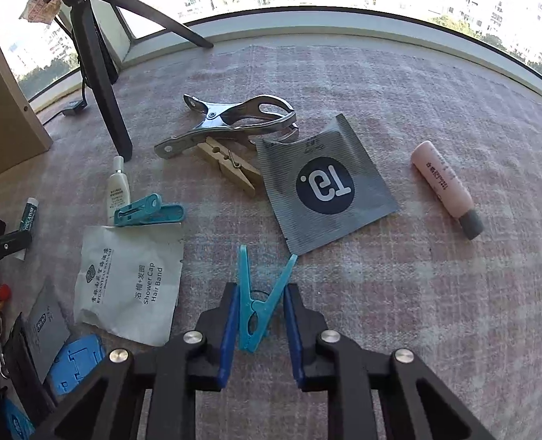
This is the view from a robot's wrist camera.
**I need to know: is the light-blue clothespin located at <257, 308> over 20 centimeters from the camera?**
no

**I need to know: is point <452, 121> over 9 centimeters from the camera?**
yes

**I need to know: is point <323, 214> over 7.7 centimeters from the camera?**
yes

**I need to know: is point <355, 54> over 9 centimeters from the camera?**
yes

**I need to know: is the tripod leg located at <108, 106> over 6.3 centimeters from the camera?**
yes

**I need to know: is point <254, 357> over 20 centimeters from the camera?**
no

